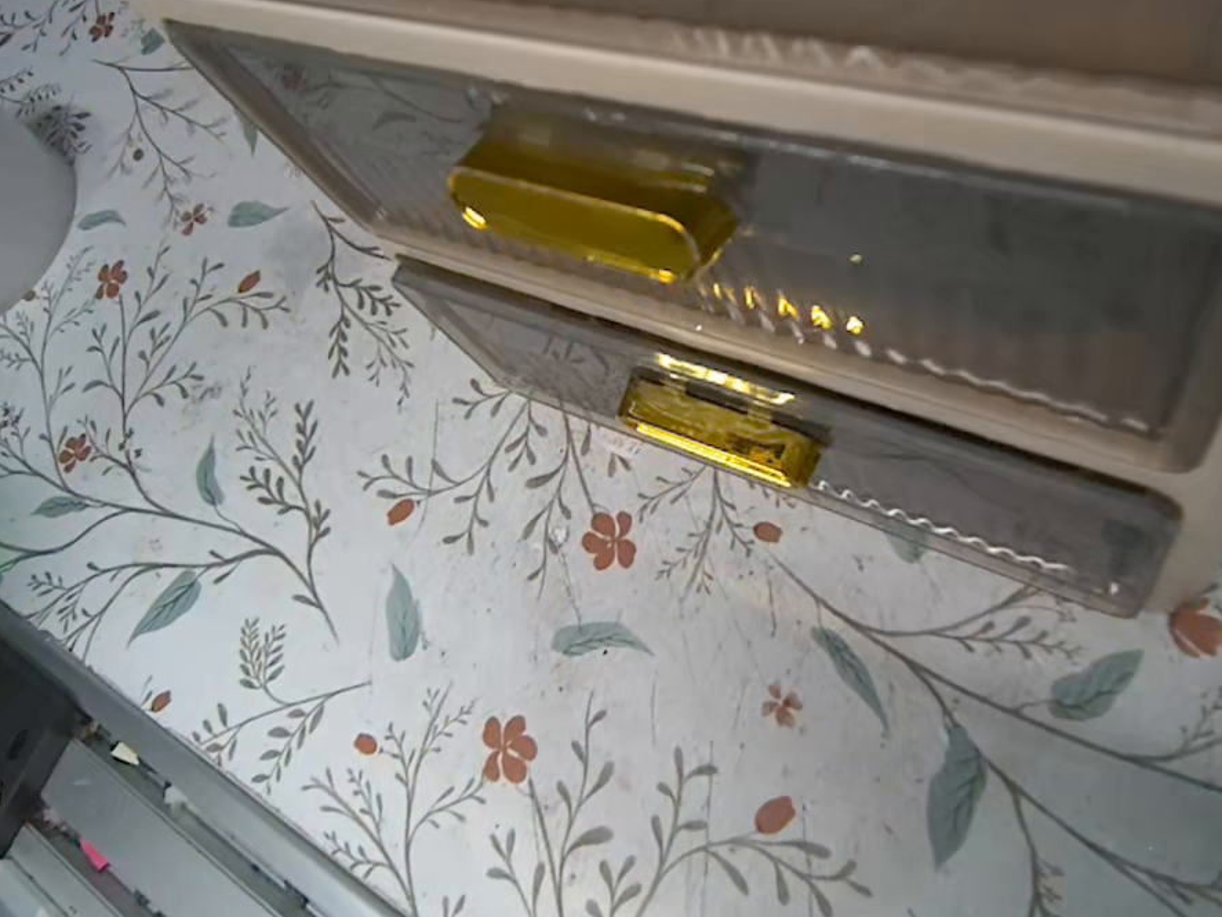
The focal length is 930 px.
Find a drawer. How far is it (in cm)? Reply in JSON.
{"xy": [1076, 535], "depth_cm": 19.6}
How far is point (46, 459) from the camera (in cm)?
38.9
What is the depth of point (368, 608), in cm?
30.6
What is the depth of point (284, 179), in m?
0.396
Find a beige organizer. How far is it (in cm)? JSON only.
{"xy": [946, 40], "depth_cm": 11.1}
